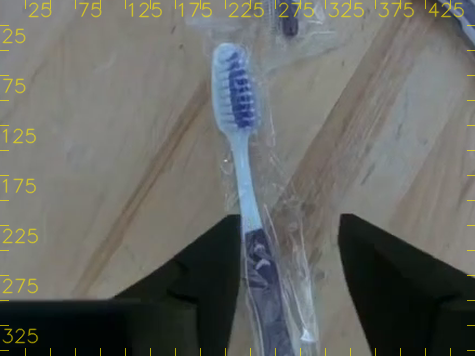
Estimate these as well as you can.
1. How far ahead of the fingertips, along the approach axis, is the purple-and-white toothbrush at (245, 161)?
2.3 centimetres
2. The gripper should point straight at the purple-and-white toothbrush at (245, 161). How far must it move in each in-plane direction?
left 1.4 centimetres; up 1.3 centimetres
